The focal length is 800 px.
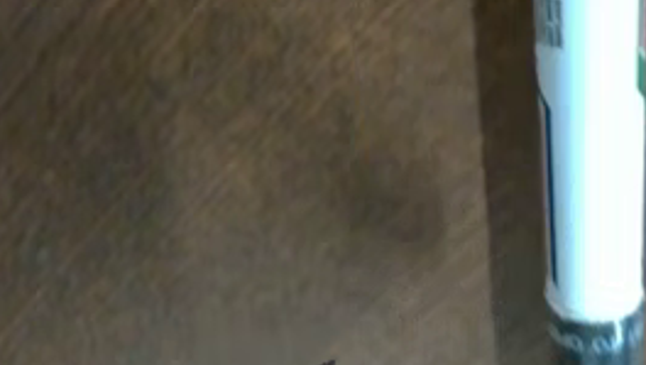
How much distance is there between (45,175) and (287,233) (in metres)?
0.040

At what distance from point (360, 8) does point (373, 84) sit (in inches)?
0.47

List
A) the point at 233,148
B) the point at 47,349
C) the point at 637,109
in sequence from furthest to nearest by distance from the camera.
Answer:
1. the point at 47,349
2. the point at 233,148
3. the point at 637,109

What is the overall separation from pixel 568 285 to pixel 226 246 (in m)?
0.058

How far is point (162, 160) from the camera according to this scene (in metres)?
0.136

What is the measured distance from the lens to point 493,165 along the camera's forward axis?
4.93 inches

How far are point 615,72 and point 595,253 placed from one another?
0.027m

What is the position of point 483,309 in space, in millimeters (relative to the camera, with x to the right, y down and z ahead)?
(28, 22, 136)

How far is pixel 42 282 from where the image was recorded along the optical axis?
149mm

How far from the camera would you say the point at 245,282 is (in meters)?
0.142

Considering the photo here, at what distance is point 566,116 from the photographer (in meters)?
0.105

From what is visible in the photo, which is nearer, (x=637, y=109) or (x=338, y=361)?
(x=637, y=109)

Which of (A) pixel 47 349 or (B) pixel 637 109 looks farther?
(A) pixel 47 349

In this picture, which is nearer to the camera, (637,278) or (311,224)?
(637,278)

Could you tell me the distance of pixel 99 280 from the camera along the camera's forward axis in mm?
147

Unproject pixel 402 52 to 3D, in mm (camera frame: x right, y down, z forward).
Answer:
(12, -20, 122)

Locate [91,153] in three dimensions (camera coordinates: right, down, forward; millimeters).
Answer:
(-36, -5, 138)

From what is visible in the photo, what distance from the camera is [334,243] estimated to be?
136 mm

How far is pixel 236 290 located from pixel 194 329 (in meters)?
0.011

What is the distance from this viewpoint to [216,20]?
0.126 metres

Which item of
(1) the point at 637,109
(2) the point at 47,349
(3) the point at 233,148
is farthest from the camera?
(2) the point at 47,349

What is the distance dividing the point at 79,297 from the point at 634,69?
10.1 centimetres

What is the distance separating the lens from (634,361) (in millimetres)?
120
